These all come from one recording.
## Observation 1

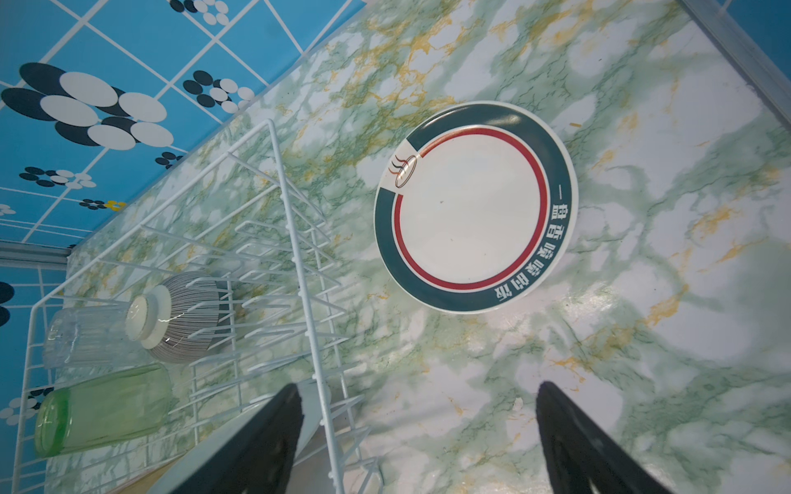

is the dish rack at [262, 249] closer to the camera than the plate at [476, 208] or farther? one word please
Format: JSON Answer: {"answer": "farther"}
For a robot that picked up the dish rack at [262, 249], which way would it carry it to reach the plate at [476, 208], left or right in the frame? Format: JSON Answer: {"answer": "right"}
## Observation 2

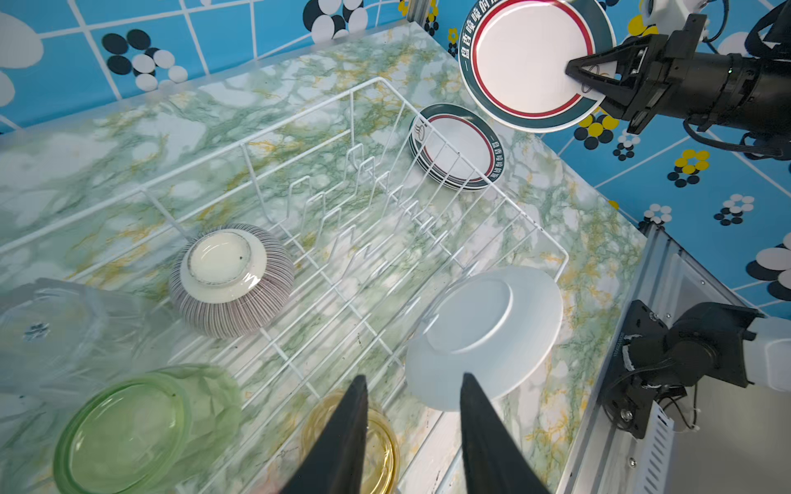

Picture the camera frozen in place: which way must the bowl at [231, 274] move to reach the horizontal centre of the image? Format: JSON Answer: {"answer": "right"}
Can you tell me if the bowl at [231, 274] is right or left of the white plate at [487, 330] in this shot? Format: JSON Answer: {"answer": "left"}
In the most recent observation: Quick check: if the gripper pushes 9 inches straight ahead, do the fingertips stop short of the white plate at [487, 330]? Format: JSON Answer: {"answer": false}
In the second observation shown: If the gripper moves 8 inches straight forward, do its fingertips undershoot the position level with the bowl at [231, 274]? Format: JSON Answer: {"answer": false}
